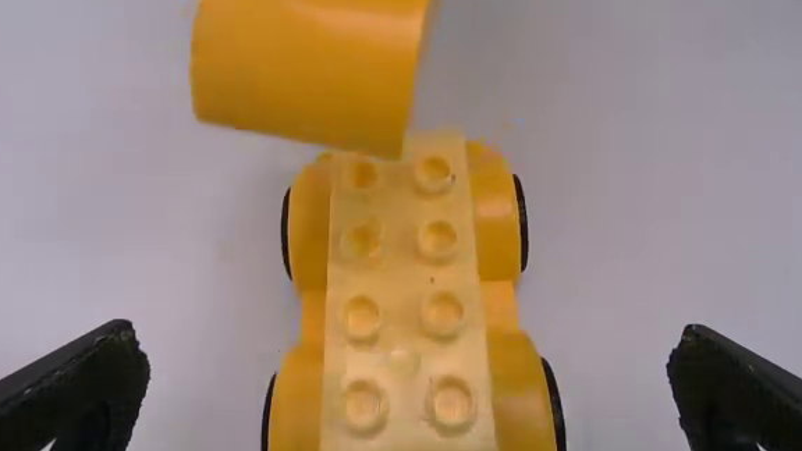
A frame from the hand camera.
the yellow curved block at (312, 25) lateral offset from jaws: 1.3 cm to the left
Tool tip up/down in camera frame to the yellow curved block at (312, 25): Up
